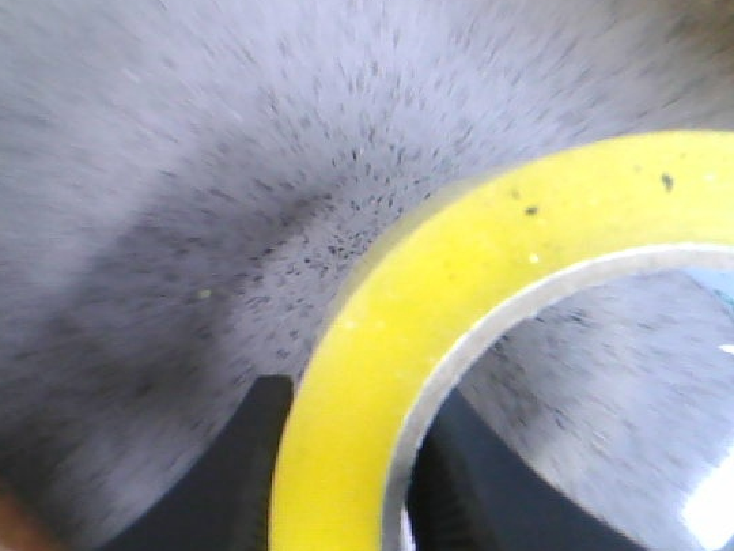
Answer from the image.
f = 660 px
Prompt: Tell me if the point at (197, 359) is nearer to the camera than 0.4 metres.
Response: yep

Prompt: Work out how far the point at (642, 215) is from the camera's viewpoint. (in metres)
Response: I'd estimate 0.077 metres.

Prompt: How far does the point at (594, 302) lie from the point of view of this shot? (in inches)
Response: I'd estimate 8.3 inches.

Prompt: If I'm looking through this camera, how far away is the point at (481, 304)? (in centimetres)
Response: The camera is 8.0 centimetres from the point at (481, 304).

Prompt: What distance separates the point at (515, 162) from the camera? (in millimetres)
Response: The camera is 215 millimetres from the point at (515, 162).

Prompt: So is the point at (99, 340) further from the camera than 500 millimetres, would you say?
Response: nope

